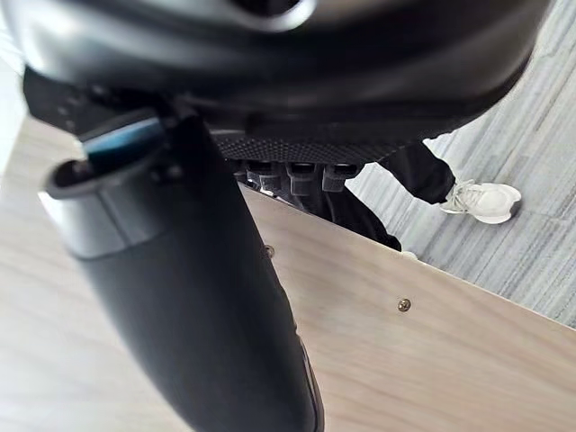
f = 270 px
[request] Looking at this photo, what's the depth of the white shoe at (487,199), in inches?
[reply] about 34.3 in
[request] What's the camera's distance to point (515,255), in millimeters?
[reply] about 796 mm
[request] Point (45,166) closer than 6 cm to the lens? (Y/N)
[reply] N
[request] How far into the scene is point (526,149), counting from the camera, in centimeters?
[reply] about 84.7 cm
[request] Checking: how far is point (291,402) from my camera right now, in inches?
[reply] about 3.1 in
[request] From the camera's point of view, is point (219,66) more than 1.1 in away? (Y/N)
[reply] Y
